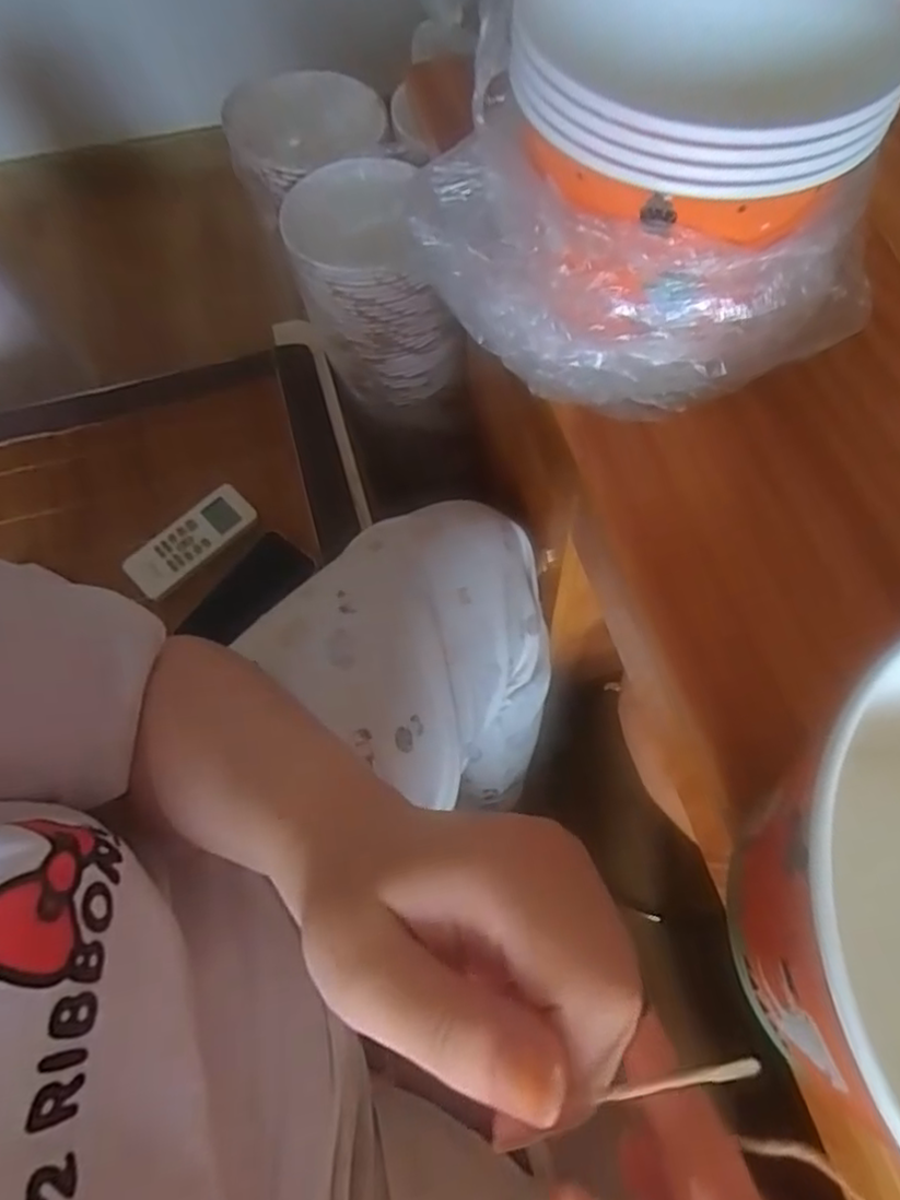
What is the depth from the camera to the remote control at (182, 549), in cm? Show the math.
Edge pixels: (135, 585), (244, 497)
Physical size parallel to the image plane ≈ 14.2 cm
Size in the image = sqrt((244 - 135)^2 + (585 - 497)^2) = 140 px
Focal length ≈ 710 px
Distance from the camera = focal length * physical size / size in the image = 710 * 14.2 / 140 = 72.0 cm
